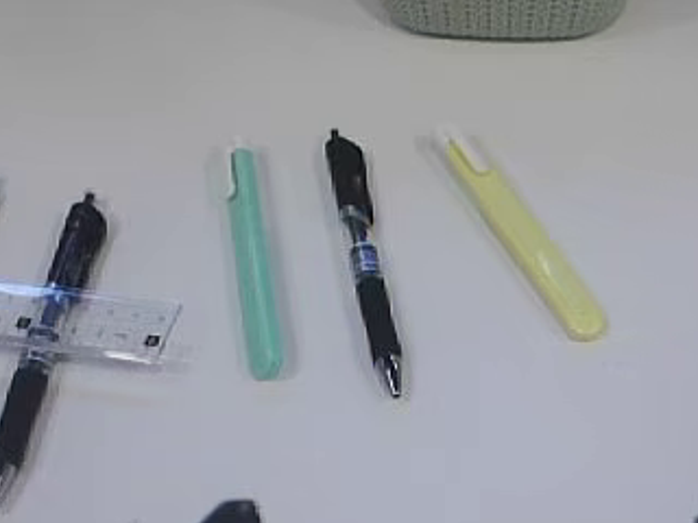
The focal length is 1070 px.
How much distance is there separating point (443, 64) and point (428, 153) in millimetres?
63

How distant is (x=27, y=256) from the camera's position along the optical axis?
1.512ft

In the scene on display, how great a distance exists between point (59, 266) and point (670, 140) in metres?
0.267

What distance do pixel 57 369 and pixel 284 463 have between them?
0.323ft

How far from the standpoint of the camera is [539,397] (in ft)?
1.283

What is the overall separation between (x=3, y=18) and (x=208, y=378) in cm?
25.7

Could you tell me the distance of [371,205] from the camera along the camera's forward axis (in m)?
0.456

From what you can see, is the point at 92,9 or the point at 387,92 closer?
the point at 387,92

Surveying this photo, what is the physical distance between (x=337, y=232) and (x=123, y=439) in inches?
4.80

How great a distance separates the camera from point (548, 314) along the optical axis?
0.416 meters

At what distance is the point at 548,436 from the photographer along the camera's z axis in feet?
1.245

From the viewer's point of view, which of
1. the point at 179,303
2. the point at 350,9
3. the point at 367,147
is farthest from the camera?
the point at 350,9

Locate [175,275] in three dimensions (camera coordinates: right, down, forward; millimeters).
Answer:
(-69, 6, 447)

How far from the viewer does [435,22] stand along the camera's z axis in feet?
1.726

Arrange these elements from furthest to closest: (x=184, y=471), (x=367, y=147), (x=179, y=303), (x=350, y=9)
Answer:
1. (x=350, y=9)
2. (x=367, y=147)
3. (x=179, y=303)
4. (x=184, y=471)

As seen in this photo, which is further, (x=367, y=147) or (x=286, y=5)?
(x=286, y=5)

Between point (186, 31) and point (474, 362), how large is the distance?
0.248 metres

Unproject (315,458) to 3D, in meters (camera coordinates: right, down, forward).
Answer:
(-0.012, 0.070, 0.384)

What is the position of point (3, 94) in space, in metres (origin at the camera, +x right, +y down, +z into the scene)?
(-0.159, -0.077, 0.530)

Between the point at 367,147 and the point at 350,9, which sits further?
the point at 350,9

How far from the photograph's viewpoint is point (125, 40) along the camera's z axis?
55.1 cm

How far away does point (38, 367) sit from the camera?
412 mm

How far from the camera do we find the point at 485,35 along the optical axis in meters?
0.527
